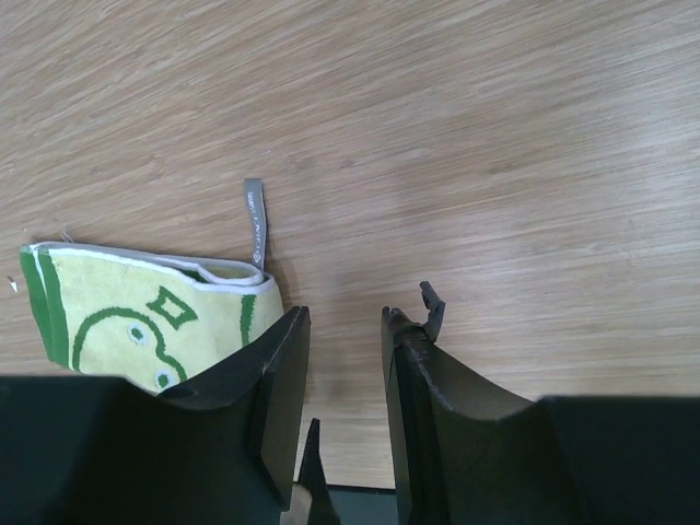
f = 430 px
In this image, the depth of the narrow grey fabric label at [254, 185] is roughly 0.271 m.
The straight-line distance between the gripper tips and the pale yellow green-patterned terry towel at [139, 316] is 0.249 m.
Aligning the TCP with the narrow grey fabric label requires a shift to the left.
